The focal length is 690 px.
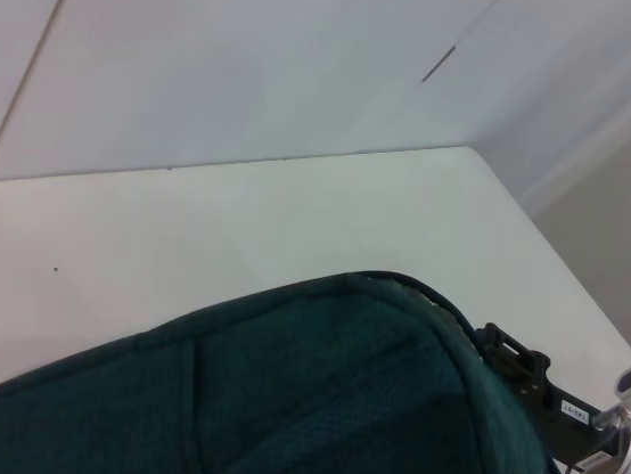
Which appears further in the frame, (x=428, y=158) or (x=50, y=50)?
(x=428, y=158)

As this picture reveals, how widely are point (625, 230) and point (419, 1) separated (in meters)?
1.06

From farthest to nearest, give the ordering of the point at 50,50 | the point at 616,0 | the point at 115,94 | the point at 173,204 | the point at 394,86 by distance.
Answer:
the point at 616,0, the point at 394,86, the point at 173,204, the point at 115,94, the point at 50,50

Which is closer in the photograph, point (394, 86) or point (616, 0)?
point (394, 86)

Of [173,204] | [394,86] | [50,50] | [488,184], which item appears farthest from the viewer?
[488,184]

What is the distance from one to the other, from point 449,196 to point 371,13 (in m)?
0.32

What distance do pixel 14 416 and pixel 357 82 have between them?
0.36 meters

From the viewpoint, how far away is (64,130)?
420mm

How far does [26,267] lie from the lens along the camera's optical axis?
0.41 m

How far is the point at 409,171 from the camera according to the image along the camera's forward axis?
0.74 metres

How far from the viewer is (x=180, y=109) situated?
465 mm

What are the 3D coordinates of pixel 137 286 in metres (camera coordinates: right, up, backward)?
(-0.113, -0.032, -0.444)

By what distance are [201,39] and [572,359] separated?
0.52 m

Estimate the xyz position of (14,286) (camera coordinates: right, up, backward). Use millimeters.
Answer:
(-168, -28, -393)

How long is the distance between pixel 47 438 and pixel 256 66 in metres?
0.27

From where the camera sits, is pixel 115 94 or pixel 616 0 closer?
pixel 115 94

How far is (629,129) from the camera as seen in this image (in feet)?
4.21

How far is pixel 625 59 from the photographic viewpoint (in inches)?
36.09

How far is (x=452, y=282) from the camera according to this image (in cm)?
67.0

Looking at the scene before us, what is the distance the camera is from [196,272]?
0.48m

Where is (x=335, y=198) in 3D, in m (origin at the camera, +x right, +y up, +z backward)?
(0.018, 0.035, -0.632)

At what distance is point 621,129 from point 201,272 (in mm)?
1019

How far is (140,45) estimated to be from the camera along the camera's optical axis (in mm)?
391
